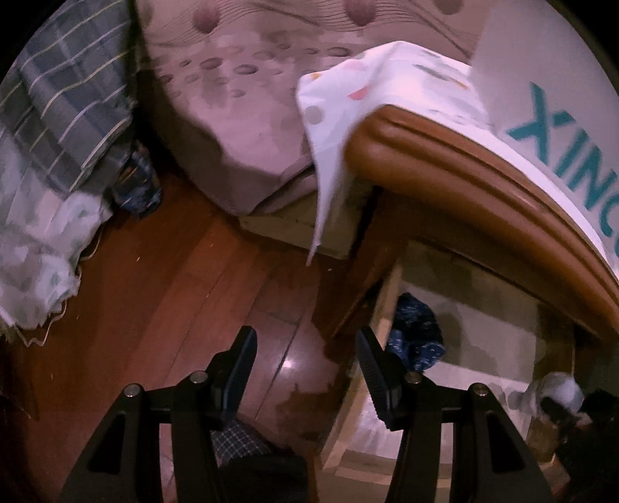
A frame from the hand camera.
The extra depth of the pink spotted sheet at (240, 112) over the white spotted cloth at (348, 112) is 78 mm.
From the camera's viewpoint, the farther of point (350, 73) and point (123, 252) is point (123, 252).
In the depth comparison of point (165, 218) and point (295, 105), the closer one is point (295, 105).
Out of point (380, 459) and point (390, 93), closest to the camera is point (390, 93).
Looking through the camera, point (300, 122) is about 373 mm away.
